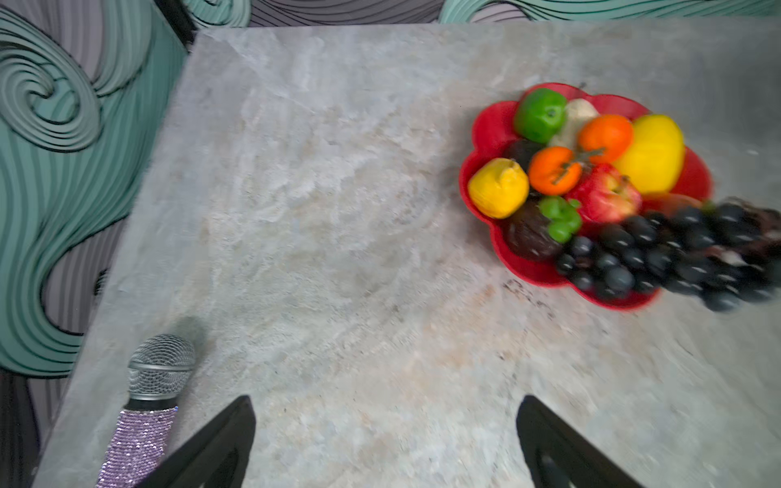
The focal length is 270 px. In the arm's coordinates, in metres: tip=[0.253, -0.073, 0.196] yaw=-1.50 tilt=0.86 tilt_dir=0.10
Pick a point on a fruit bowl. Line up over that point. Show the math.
Fruit bowl: at (494, 136)
Where the gripper would land: (390, 384)
Offset right in the image ≈ 0.131 m
Offset up in the image ≈ 0.254 m
Image right, in the arm's axes = (cos(yaw), sin(yaw)) = (cos(-1.50), sin(-1.50)) = (0.071, -0.997)
Image up, in the arm's axes = (-sin(yaw), cos(yaw)) = (0.997, 0.071)
Move = offset right × image right + offset up × image up = 0.131 × (0.071, -0.997) + 0.254 × (0.997, 0.071) = (0.263, -0.113) m
Target = tip + move = (0.253, -0.073) + (0.263, -0.113) = (0.516, -0.186) m
Length of the move = √(0.263² + (-0.113)²) = 0.286 m
Lined up before the move (within 0.02 m)? 0.286 ≥ 0.02, so no
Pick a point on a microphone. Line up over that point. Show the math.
Microphone: at (161, 364)
Where the gripper would land: (390, 384)
Offset right in the image ≈ -0.203 m
Offset up in the image ≈ 0.018 m
Image right, in the arm's axes = (cos(yaw), sin(yaw)) = (cos(-1.50), sin(-1.50)) = (0.071, -0.997)
Image up, in the arm's axes = (-sin(yaw), cos(yaw)) = (0.997, 0.071)
Move = offset right × image right + offset up × image up = -0.203 × (0.071, -0.997) + 0.018 × (0.997, 0.071) = (0.004, 0.204) m
Target = tip + move = (0.253, -0.073) + (0.004, 0.204) = (0.257, 0.131) m
Length of the move = √(0.004² + 0.204²) = 0.204 m
Lined up before the move (within 0.02 m)? 0.204 ≥ 0.02, so no
